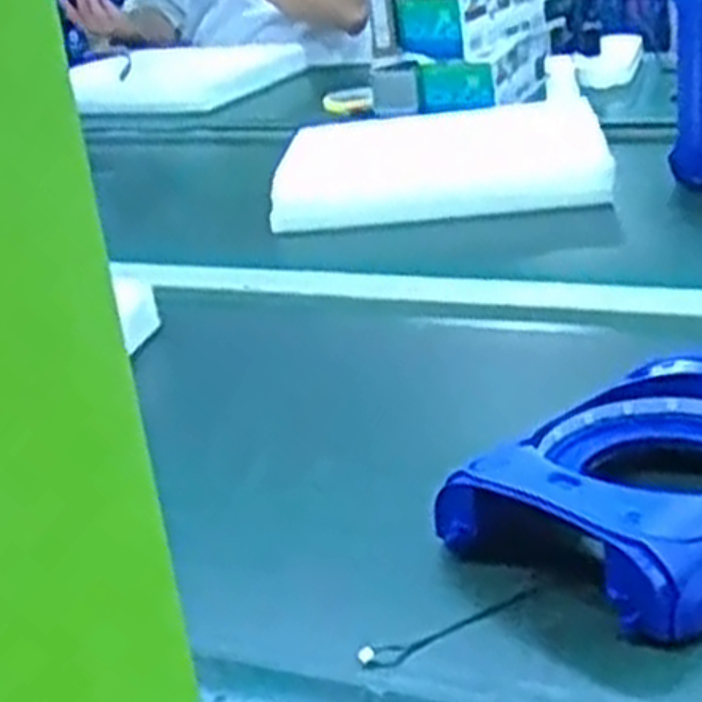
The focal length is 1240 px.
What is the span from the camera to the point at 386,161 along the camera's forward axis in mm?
1303

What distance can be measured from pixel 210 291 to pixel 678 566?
0.551 metres

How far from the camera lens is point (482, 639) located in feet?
2.055

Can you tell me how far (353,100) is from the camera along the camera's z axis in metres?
1.593

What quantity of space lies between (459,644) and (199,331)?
0.482 metres

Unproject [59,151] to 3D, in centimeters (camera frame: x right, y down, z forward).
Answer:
(-9.9, -6.8, 43.2)

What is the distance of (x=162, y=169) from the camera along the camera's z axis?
62.51 inches

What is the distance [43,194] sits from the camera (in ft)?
1.400

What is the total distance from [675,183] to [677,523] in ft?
2.175

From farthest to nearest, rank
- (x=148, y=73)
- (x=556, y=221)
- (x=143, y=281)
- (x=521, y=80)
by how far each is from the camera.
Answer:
(x=148, y=73) → (x=521, y=80) → (x=556, y=221) → (x=143, y=281)

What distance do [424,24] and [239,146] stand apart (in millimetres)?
335

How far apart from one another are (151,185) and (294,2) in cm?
37.3

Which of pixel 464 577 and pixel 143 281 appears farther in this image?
pixel 143 281

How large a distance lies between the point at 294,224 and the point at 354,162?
116 mm

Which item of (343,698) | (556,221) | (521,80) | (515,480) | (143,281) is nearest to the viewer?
(343,698)

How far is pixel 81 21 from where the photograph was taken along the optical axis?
180.5 cm

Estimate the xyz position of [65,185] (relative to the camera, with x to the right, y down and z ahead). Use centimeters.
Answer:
(-9.9, -5.7, 43.8)

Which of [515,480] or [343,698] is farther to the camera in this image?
[515,480]

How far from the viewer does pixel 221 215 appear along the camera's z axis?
5.689 ft

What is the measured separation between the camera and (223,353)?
102.5 cm

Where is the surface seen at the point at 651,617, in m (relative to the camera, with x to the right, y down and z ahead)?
(0.147, 0.130, 0.595)

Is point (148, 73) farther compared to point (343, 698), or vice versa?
point (148, 73)

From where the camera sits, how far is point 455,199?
121.3cm
